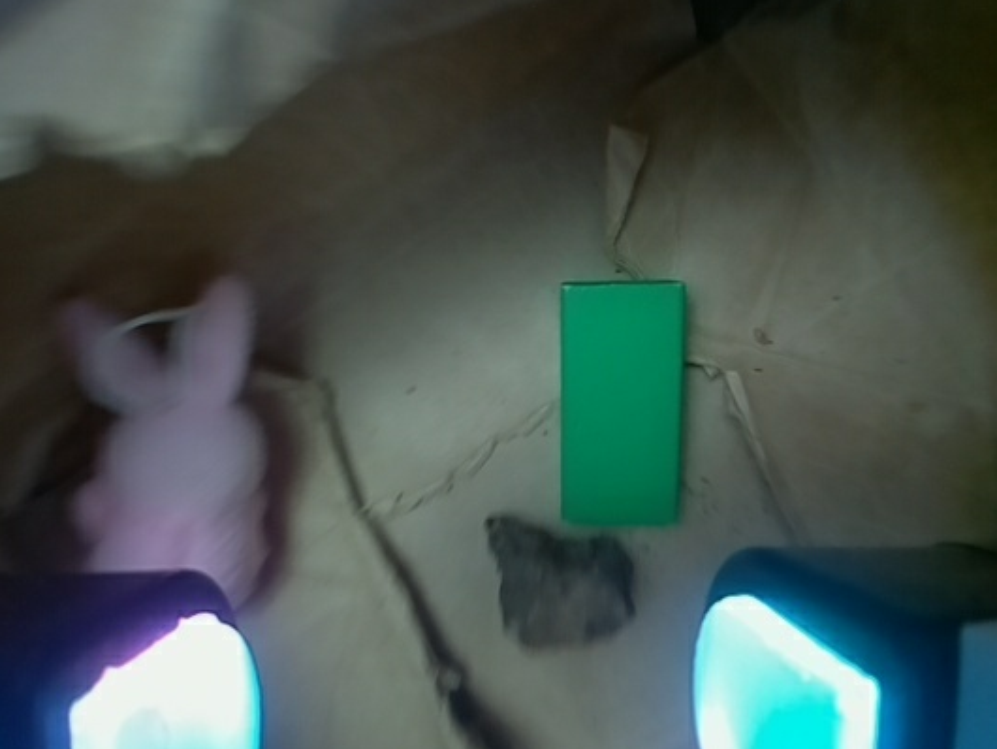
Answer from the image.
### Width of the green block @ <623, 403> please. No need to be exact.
I'd say 3 centimeters.

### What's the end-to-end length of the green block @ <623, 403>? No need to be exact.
Probably 6 centimeters.

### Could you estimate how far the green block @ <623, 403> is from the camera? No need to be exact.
Close to 15 centimeters.

